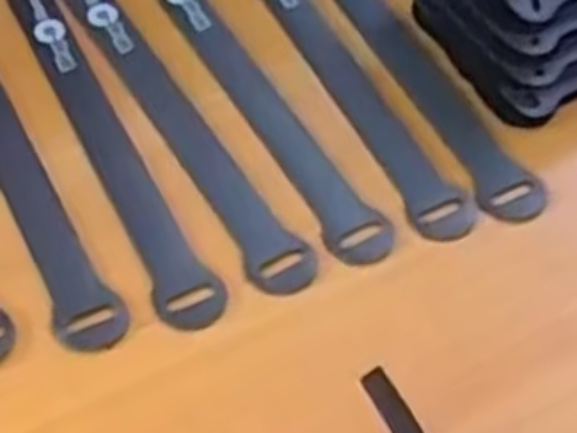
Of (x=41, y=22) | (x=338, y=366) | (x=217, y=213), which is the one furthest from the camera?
(x=41, y=22)

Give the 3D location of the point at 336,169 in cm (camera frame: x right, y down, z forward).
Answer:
(2.0, -1.9, 44.6)

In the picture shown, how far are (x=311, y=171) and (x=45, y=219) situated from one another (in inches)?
4.31

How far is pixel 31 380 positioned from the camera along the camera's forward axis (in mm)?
387

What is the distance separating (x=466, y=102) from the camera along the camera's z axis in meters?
0.47

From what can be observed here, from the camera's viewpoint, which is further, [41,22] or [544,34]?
[41,22]

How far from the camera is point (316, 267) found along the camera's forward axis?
0.42 metres

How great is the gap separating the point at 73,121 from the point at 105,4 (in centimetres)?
7.1

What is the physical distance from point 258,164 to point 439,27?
111mm

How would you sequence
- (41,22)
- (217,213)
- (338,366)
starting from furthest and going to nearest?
(41,22) → (217,213) → (338,366)

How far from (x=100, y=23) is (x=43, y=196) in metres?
0.10

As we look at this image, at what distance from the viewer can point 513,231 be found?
1.434ft

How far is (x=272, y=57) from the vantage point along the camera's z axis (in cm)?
48.5

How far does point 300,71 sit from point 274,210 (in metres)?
0.08

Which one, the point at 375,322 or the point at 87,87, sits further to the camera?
the point at 87,87

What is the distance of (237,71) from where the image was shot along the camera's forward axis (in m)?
0.48

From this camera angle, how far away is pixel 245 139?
455mm

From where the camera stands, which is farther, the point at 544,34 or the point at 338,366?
the point at 544,34

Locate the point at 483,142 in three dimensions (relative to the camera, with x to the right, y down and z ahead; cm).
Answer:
(8.2, -3.1, 45.7)

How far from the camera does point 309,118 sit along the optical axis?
0.47 m

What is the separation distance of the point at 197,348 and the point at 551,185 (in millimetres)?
165

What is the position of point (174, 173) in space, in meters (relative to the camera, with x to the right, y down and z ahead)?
(-0.047, -0.018, 0.442)

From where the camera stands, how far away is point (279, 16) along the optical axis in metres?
0.50
